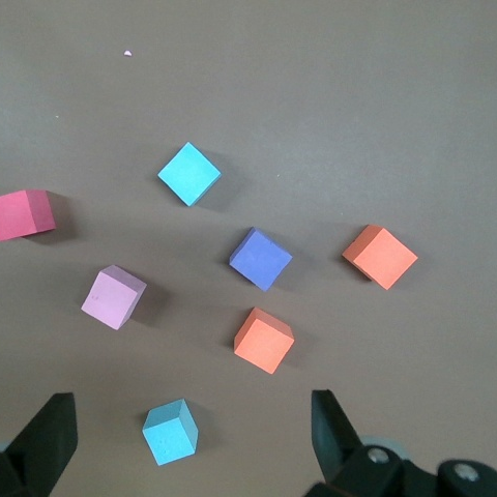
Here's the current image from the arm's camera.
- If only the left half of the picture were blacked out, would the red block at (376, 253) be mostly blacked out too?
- No.
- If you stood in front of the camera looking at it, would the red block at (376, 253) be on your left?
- Yes.
